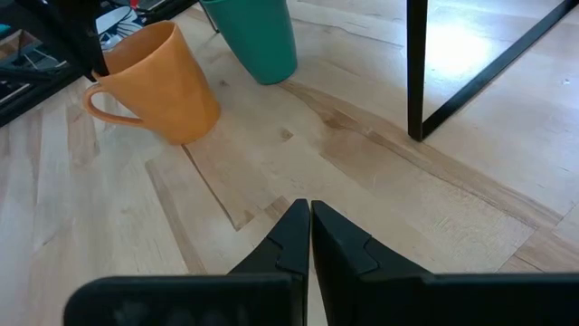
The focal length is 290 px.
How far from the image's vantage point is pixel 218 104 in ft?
1.077

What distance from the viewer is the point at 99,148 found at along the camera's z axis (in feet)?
1.241

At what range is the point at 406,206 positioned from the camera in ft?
0.623

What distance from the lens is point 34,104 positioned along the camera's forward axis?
1.874ft

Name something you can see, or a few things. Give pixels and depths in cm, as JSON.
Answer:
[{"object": "dark green cup", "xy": [254, 37], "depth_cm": 28.1}]

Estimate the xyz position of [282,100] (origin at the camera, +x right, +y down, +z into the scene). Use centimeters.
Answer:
(-0.5, -6.4, 30.5)

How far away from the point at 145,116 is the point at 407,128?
0.773ft

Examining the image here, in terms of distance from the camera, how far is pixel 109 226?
27.5 cm

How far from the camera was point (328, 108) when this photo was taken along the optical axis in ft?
0.902

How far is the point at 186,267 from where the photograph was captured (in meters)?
0.218

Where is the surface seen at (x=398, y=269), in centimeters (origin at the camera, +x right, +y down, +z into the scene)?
(2.3, 2.2, 6.2)

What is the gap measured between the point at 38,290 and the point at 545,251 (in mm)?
370

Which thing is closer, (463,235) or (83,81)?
(463,235)

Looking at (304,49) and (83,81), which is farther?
(83,81)

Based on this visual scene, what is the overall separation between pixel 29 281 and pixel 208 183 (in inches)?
7.33

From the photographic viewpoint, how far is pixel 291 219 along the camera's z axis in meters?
0.087

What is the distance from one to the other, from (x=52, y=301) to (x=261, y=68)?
0.914ft

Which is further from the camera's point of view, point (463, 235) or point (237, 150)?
point (237, 150)
